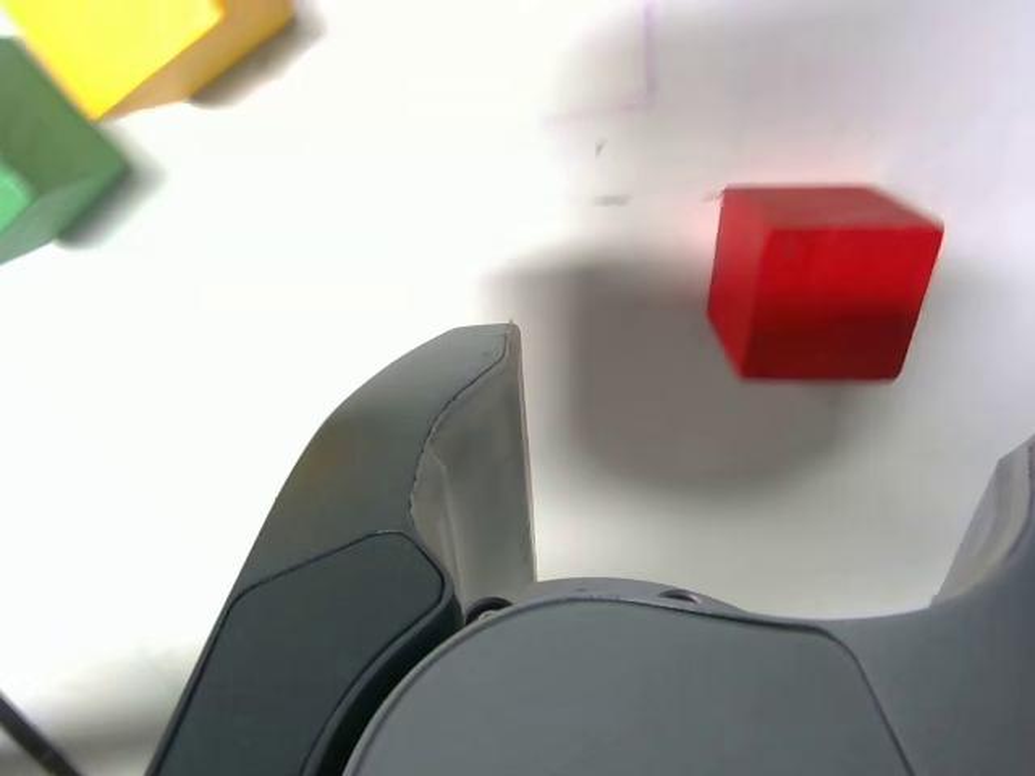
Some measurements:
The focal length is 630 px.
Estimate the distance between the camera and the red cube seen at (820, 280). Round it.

15cm

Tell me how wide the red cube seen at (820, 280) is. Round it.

5cm

